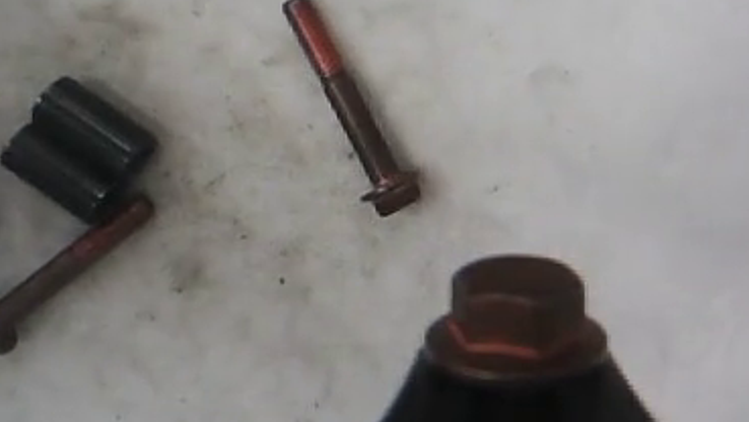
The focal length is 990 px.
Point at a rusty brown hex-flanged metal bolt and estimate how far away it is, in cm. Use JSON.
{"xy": [516, 327], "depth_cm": 10.5}
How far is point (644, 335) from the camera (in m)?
0.33
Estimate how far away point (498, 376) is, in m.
0.10
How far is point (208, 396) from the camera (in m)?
0.34
